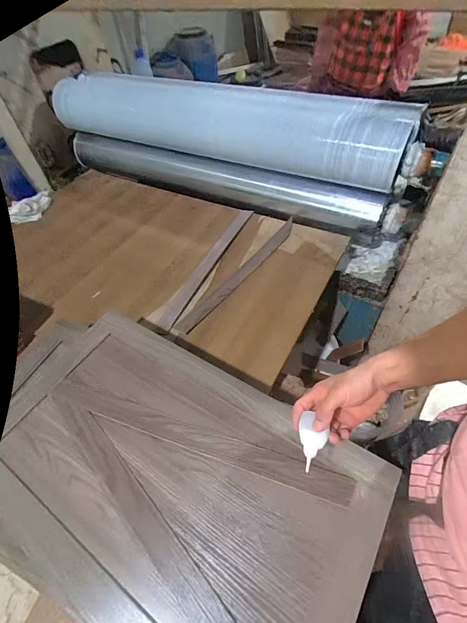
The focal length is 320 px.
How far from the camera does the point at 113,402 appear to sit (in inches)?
23.73

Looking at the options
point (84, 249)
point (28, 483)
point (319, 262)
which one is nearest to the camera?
point (28, 483)

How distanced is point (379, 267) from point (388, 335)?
8.67 inches

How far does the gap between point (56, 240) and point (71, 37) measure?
857mm

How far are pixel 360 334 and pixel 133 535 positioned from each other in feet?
2.932

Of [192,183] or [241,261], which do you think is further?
[192,183]

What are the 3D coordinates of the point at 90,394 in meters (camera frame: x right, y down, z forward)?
(-0.278, 0.161, 0.617)

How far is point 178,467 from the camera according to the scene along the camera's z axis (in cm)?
52.0

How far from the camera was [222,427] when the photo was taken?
552 mm

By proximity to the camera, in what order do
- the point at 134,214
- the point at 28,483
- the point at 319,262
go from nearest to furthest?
1. the point at 28,483
2. the point at 319,262
3. the point at 134,214

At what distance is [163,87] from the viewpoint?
45.03 inches

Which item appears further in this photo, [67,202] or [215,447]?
[67,202]

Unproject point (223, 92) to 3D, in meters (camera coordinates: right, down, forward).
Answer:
(-0.034, -0.734, 1.067)

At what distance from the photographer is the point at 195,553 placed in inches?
17.58

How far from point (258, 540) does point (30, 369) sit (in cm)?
55.5

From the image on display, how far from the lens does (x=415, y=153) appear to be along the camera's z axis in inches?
31.81

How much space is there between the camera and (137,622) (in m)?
0.403

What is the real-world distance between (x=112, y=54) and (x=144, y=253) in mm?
1161

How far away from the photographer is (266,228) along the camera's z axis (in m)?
1.041

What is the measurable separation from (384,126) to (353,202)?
0.713 feet

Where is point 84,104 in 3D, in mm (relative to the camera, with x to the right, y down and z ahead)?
(-603, -841, 1295)

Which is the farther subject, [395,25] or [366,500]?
[395,25]

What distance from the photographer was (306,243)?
3.226 feet
